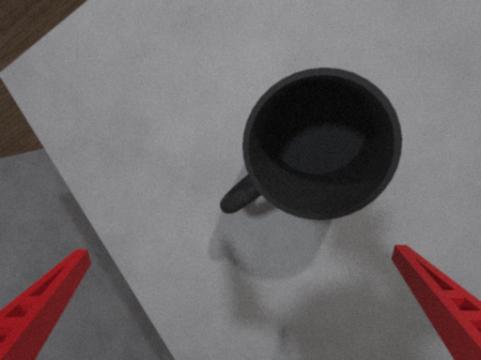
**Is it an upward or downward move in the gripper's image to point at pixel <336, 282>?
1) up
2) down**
2

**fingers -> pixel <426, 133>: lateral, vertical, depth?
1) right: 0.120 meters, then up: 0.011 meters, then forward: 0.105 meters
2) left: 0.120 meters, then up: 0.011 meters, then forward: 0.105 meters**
1

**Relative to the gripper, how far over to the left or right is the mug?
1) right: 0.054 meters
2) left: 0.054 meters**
1

